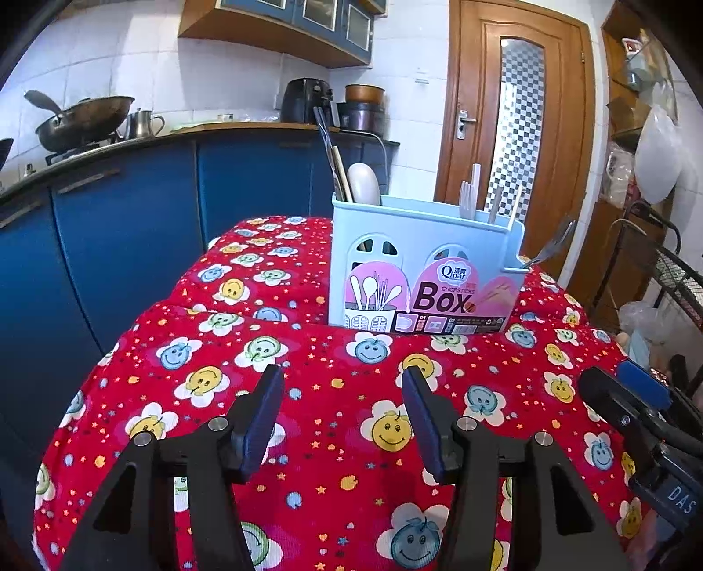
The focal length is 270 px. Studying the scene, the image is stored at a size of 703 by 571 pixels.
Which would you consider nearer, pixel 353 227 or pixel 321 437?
pixel 321 437

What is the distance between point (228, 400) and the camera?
0.524ft

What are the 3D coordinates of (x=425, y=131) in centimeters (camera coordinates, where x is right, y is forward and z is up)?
(46.2, 129.0, 97.6)

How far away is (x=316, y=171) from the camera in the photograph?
95.1 centimetres

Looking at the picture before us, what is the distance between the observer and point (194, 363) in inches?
7.23

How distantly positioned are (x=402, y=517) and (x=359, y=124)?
154.8 cm

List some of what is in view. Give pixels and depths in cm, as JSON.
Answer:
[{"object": "red smiley cloth", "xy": [317, 395], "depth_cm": 17.4}, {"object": "light blue utensil box", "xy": [421, 272], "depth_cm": 20.8}, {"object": "wooden door", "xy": [519, 131], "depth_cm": 101.8}, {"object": "white spoon", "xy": [364, 185], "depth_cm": 22.8}, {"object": "metal fork", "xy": [551, 247], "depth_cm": 19.4}]

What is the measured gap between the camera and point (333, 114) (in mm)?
1028

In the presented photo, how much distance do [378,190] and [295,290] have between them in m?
0.135

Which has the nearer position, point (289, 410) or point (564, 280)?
point (289, 410)

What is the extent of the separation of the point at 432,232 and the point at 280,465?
0.187 meters

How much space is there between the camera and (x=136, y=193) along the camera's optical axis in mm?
435

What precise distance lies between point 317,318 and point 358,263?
0.286 ft

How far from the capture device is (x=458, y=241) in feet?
0.639

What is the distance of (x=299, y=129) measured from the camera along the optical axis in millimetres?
768

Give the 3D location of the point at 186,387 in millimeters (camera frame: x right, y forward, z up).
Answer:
(-114, 163, -62)

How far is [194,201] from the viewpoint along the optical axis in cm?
58.5

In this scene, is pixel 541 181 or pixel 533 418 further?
pixel 541 181
